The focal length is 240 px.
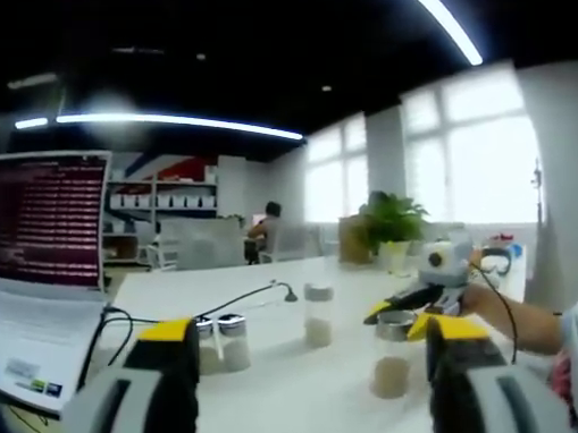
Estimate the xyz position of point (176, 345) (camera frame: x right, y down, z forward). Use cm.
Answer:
(-5.0, 5.5, 8.3)

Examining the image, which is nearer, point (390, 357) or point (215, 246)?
point (390, 357)

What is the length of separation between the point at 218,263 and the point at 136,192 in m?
3.955

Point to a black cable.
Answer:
(234, 297)

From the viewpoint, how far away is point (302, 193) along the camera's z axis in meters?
4.733

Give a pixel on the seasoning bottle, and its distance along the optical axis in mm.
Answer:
(391,358), 238 mm

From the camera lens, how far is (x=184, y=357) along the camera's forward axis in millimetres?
77

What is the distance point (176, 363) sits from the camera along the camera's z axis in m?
0.070

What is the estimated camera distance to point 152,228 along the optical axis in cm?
305.7

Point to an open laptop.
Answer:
[30,261]

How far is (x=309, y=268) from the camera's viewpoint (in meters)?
1.187

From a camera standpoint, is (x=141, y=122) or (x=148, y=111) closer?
(x=148, y=111)

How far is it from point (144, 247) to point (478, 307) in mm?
3333

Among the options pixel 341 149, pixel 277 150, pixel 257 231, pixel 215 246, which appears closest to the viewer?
pixel 215 246

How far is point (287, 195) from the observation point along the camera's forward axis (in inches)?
203.32

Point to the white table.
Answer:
(284, 424)

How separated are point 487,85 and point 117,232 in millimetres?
6469

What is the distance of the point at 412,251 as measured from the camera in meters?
1.208

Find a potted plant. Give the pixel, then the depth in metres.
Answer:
(393,226), 1.056 metres

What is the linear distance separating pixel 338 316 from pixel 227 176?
16.733 feet

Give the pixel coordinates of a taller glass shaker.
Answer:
(318, 315)

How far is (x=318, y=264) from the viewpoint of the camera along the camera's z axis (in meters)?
1.288

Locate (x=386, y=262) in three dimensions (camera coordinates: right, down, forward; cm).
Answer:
(45.5, 21.8, 103.2)
